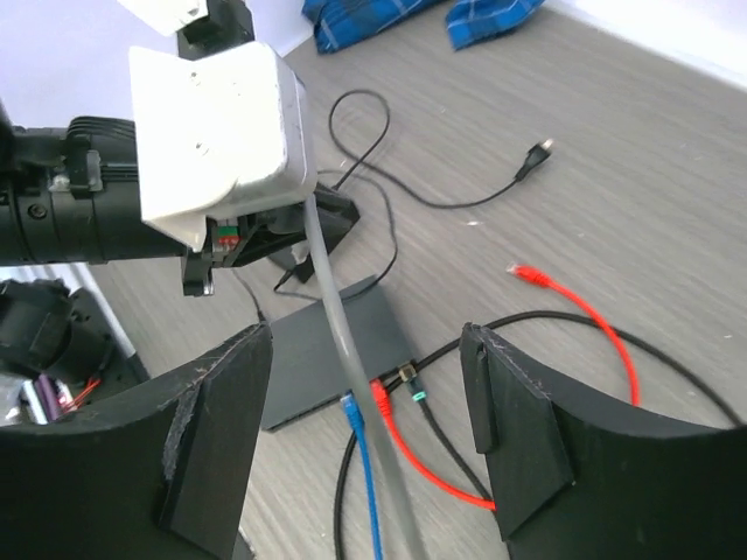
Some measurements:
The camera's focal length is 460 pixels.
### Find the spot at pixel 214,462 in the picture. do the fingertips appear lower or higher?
higher

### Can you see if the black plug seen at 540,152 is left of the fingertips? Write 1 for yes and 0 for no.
0

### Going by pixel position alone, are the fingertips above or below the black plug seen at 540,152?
below

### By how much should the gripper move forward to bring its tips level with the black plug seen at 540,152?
about 34.2 centimetres

